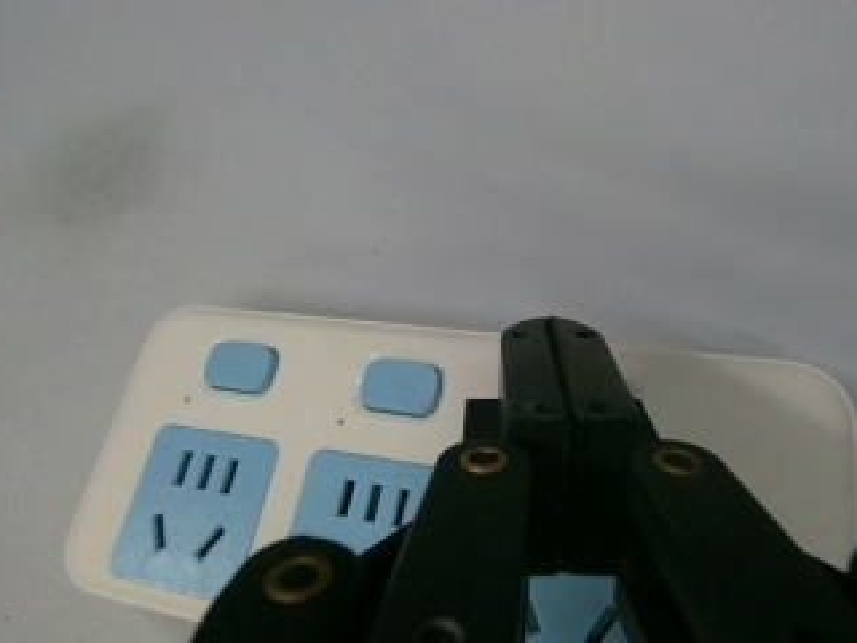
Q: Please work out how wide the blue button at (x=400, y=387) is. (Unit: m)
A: 0.012 meters
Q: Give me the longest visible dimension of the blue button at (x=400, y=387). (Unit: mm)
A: 18 millimeters
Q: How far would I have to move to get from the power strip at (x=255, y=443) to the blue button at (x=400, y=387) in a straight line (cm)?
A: 3.6 centimeters
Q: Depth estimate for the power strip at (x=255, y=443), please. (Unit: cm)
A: 13.2 centimeters
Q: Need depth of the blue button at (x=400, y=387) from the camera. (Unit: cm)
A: 12.9 centimeters
